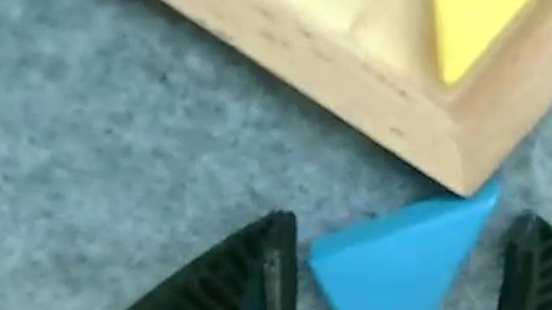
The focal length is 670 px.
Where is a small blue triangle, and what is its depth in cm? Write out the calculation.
Location: (386, 270)
Endpoints: (337, 231), (447, 291)
Span in pixels = √((447 − 337)² + (291 − 231)²) = 125 px
Actual span ≈ 2.1 cm
Distance from the camera = focal length × actual span / span in pixels = 670 × 2.1 / 125 = 11.3 cm
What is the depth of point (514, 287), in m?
0.106
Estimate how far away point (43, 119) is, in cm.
11.2
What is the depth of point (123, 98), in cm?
11.0
